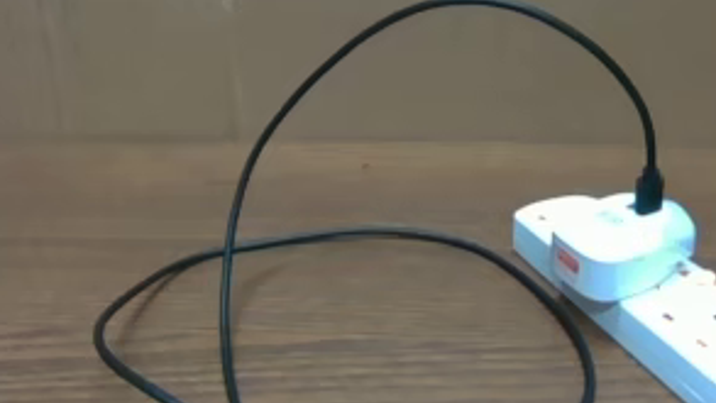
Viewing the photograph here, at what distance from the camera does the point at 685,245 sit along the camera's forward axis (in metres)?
0.395

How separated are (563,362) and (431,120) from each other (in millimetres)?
283

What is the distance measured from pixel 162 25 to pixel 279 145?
0.130 m

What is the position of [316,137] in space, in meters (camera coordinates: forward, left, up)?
(0.647, 0.033, 0.052)

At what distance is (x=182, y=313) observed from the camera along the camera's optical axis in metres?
0.442

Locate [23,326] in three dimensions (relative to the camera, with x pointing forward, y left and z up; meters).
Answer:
(0.437, 0.180, -0.067)

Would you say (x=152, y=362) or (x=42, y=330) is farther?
(x=42, y=330)

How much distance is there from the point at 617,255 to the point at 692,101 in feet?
0.899

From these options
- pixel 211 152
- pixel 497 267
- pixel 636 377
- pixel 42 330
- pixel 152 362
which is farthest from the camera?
pixel 211 152

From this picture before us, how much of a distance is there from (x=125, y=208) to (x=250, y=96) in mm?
143

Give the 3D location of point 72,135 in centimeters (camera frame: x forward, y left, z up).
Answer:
(67.3, 23.9, 5.6)

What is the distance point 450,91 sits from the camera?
24.25 inches

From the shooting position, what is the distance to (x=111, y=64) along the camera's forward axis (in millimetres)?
642

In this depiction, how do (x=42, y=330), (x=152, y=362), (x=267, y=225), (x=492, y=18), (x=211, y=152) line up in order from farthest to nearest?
(x=211, y=152), (x=492, y=18), (x=267, y=225), (x=42, y=330), (x=152, y=362)

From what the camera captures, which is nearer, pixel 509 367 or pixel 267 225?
pixel 509 367

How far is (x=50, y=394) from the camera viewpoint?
388mm

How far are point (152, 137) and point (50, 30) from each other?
11.5cm

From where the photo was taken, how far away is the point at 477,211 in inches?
20.86

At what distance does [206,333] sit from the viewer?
0.426 meters

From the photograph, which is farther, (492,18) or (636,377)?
(492,18)

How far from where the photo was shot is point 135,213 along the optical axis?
54.8 cm

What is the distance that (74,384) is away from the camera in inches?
15.44

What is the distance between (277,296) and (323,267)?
38 millimetres
